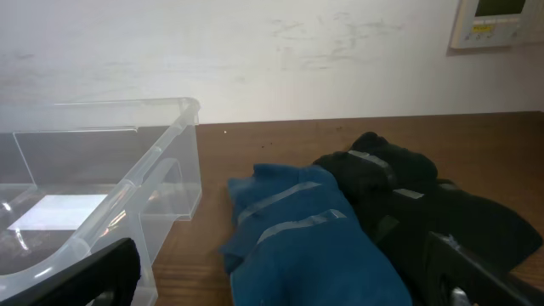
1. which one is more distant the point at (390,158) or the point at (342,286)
I think the point at (390,158).
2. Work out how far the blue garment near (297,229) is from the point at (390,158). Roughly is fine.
About 21 centimeters apart.
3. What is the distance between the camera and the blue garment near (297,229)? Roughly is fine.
Roughly 23 centimeters.
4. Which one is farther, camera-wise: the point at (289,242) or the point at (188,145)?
The point at (188,145) lies farther out.
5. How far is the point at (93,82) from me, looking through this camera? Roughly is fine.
Somewhere near 60 centimeters.
